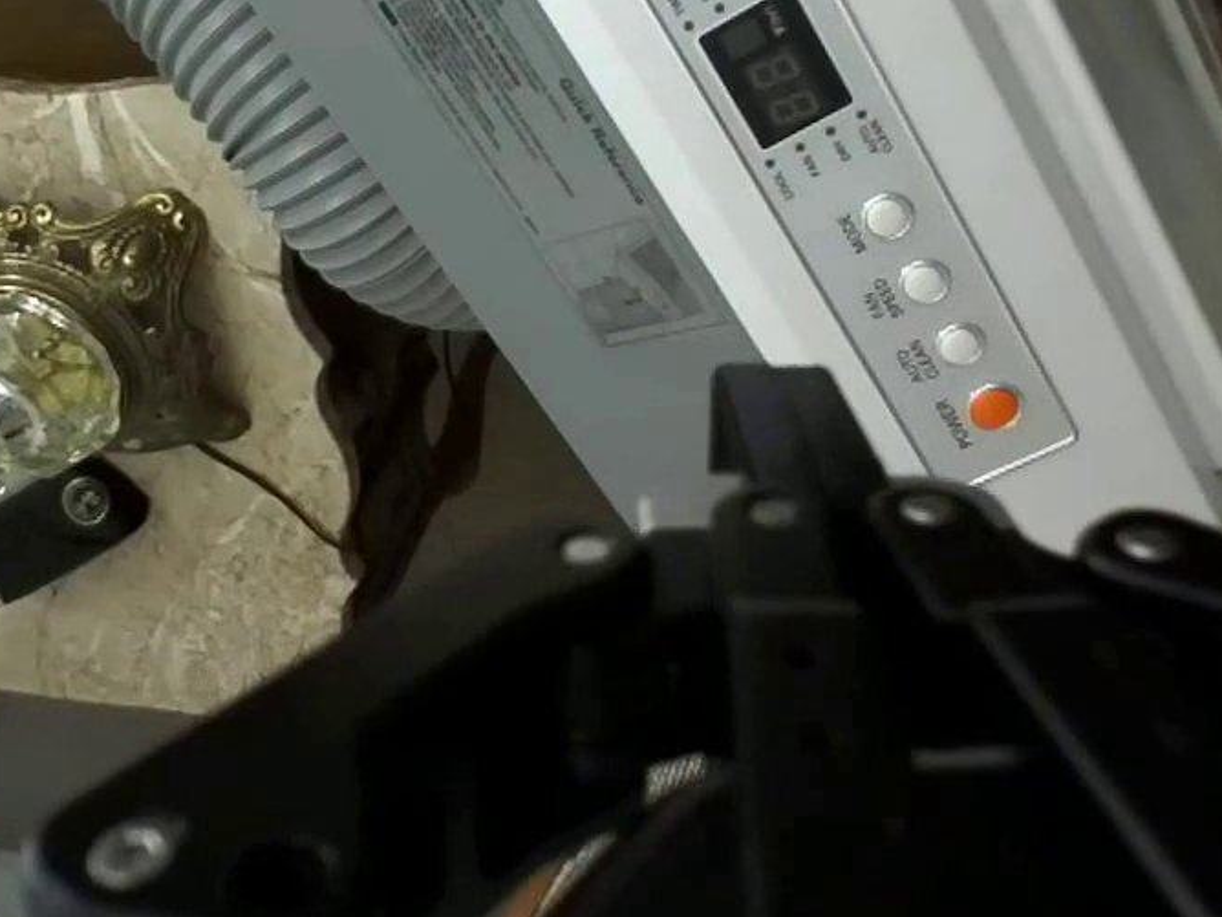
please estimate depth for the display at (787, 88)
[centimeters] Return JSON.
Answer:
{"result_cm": 38.5}
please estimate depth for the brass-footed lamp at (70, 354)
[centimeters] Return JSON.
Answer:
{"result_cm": 77.4}
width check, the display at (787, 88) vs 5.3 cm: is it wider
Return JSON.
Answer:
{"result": false}
